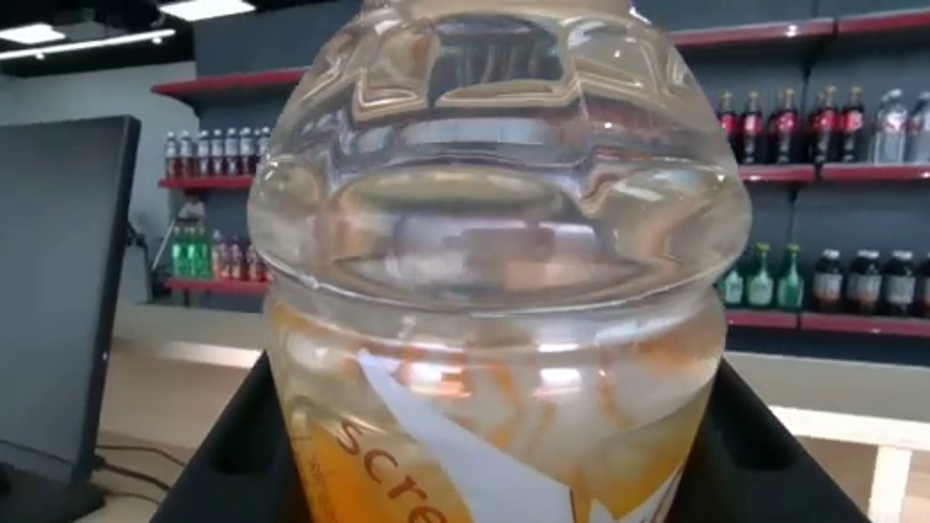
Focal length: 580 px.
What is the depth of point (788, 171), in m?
1.583
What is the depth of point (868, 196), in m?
1.684
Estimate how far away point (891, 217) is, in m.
1.679
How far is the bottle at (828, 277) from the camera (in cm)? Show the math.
Actual span: about 17.7 cm
Edges: (828, 249), (828, 312)
Span in the image = 312 - 249 = 63 px
Depth = focal length * actual span / span in the image = 580 * 17.7 / 63 = 163.0 cm
